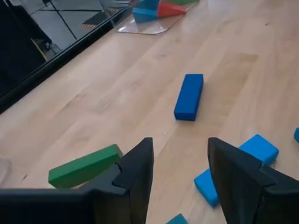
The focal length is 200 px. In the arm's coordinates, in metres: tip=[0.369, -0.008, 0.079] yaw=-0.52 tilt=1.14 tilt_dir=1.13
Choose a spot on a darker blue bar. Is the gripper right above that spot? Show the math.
Darker blue bar: at (189, 96)
Going straight down, the gripper lands at: (190, 209)
Error right in the image ≈ 0.014 m
Error up in the image ≈ 0.125 m
Image right, in the arm's axes = (cos(yaw), sin(yaw)) = (cos(-0.52), sin(-0.52)) = (0.868, -0.497)
Image up, in the arm's axes = (-sin(yaw), cos(yaw)) = (0.497, 0.868)
Move = error right × image right + error up × image up = 0.014 × (0.868, -0.497) + 0.125 × (0.497, 0.868) = (0.074, 0.102) m
New position = tip + move = (0.369, -0.008) + (0.074, 0.102) = (0.443, 0.094) m
Distance to move = √(0.074² + 0.102²) = 0.126 m
Lined up (within 0.02 m)? 0.126 ≥ 0.02, so no
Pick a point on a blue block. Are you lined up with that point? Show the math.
Blue block: at (259, 149)
Going straight down, the gripper lands at: (190, 209)
Error right in the image ≈ 0.068 m
Error up in the image ≈ 0.040 m
Image right, in the arm's axes = (cos(yaw), sin(yaw)) = (cos(-0.52), sin(-0.52)) = (0.868, -0.497)
Image up, in the arm's axes = (-sin(yaw), cos(yaw)) = (0.497, 0.868)
Move = error right × image right + error up × image up = 0.068 × (0.868, -0.497) + 0.040 × (0.497, 0.868) = (0.079, 0.001) m
New position = tip + move = (0.369, -0.008) + (0.079, 0.001) = (0.448, -0.007) m
Distance to move = √(0.079² + 0.001²) = 0.079 m
Lined up (within 0.02 m)? 0.079 ≥ 0.02, so no
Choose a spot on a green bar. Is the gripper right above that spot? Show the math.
Green bar: at (84, 167)
Going straight down, the gripper lands at: (190, 209)
Error right in the image ≈ -0.099 m
Error up in the image ≈ 0.040 m
Image right, in the arm's axes = (cos(yaw), sin(yaw)) = (cos(-0.52), sin(-0.52)) = (0.868, -0.497)
Image up, in the arm's axes = (-sin(yaw), cos(yaw)) = (0.497, 0.868)
Move = error right × image right + error up × image up = -0.099 × (0.868, -0.497) + 0.040 × (0.497, 0.868) = (-0.066, 0.084) m
New position = tip + move = (0.369, -0.008) + (-0.066, 0.084) = (0.303, 0.076) m
Distance to move = √((-0.066)² + 0.084²) = 0.107 m
Lined up (within 0.02 m)? 0.107 ≥ 0.02, so no
